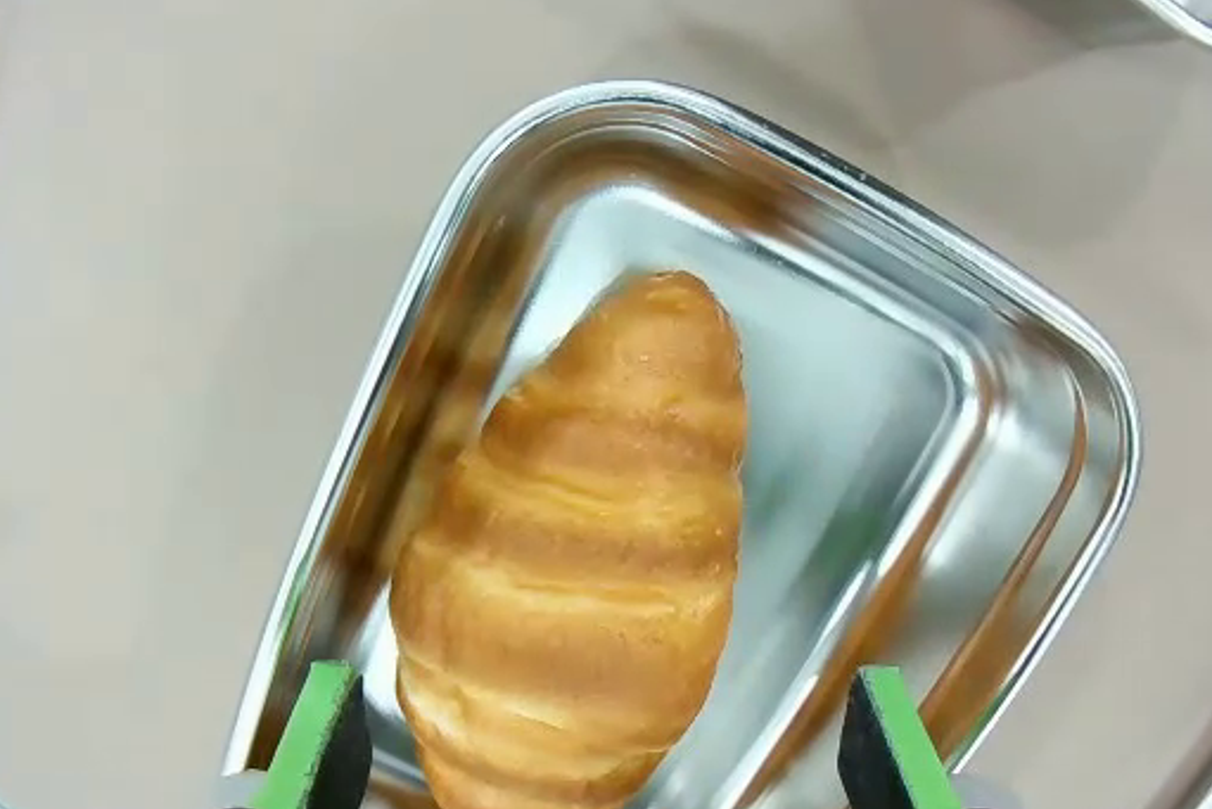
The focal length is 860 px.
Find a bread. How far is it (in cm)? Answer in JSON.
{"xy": [563, 577], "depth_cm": 15.2}
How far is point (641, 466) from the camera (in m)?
0.154
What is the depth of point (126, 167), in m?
0.172
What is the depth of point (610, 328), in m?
0.157
